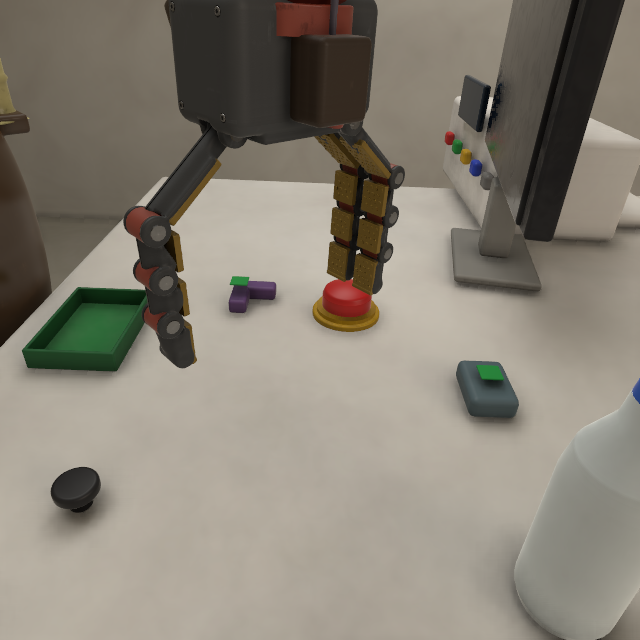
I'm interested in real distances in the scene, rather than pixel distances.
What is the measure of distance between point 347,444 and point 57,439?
301mm

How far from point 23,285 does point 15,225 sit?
89 millimetres

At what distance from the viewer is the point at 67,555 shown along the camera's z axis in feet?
1.370

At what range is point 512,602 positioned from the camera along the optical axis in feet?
1.306

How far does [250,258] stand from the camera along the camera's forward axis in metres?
0.907

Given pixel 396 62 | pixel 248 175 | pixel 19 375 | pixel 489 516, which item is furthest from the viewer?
pixel 248 175

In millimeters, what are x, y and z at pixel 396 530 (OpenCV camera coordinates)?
(68, 186, 449)

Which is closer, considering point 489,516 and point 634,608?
point 634,608

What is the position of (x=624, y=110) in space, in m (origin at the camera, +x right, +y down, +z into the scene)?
(1.590, -1.094, 2.647)

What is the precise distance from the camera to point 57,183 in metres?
2.901

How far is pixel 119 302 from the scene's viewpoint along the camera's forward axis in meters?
0.749

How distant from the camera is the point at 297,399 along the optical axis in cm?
59.1

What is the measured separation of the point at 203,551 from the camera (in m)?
0.425

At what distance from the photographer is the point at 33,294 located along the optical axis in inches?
30.72

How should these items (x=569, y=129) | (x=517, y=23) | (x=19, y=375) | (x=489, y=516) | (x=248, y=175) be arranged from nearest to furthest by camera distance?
(x=489, y=516) → (x=569, y=129) → (x=19, y=375) → (x=517, y=23) → (x=248, y=175)

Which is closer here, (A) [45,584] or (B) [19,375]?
(A) [45,584]

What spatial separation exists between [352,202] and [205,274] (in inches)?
21.67

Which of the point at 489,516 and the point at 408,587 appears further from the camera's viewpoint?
the point at 489,516

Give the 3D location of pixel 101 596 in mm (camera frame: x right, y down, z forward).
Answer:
(-168, 213, 390)

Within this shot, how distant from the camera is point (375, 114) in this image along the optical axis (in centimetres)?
267.7

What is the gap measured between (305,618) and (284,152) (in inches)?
105.20

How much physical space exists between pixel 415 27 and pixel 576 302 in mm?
2159

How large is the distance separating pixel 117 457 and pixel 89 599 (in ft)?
0.473
